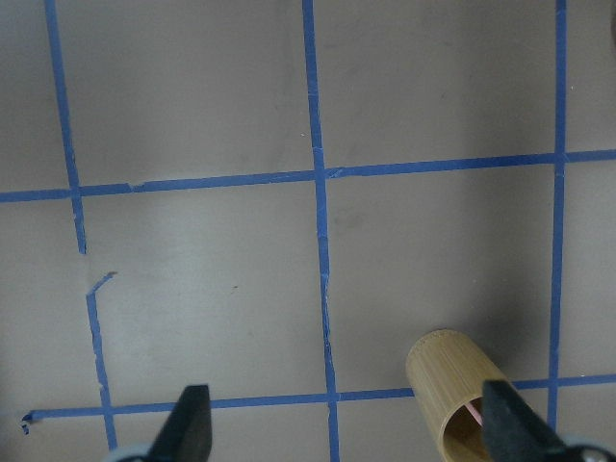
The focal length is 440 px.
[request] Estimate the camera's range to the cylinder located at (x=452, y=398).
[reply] 35.5 cm
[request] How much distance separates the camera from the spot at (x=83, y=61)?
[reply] 42.8 cm
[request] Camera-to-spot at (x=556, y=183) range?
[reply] 44.3 cm
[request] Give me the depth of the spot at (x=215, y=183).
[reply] 44.4 cm
